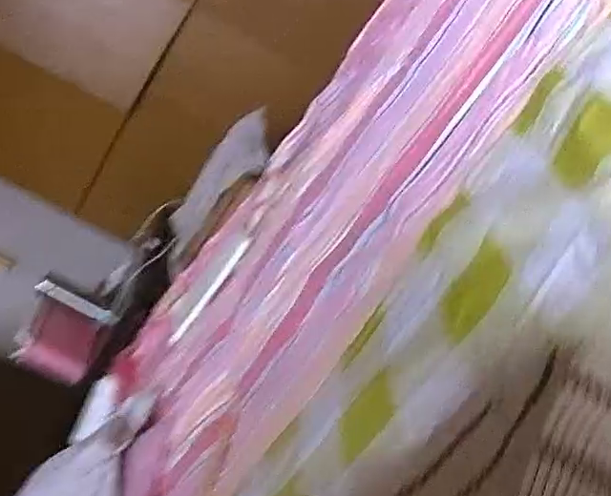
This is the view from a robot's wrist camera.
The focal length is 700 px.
<question>Quick one: depth of the point at (592,154)? Use a full sentence.</question>
<answer>The point at (592,154) appears at a camera distance of 14.2 inches.</answer>
<question>The point at (528,184) and the point at (323,419): distance? Use a full sentence.</question>
<answer>The vector from the point at (528,184) to the point at (323,419) has a length of 9.0 inches.</answer>
<question>Please report the distance between the lens and the point at (191,305). Use a full sentence.</question>
<answer>The camera is separated from the point at (191,305) by 46.4 inches.</answer>
<question>For the point at (258,359) and the point at (323,419), which is farther from the camera? Use a full sentence.</question>
<answer>Depth comparison of the point at (258,359) and the point at (323,419): the farther is the point at (258,359).</answer>
<question>is the point at (121,374) nearer to camera compared to the point at (306,84)
(yes/no)</question>
<answer>Yes</answer>
<question>how far away is the point at (528,184) from the camera in this shot
Use a full sentence.</question>
<answer>Looking through the camera, the point at (528,184) is about 16.2 inches away.</answer>
<question>Now find how far the point at (191,305) is from the point at (121,374). Use a full sentence.</question>
<answer>The segment joining the point at (121,374) and the point at (191,305) has a length of 10.5 inches.</answer>
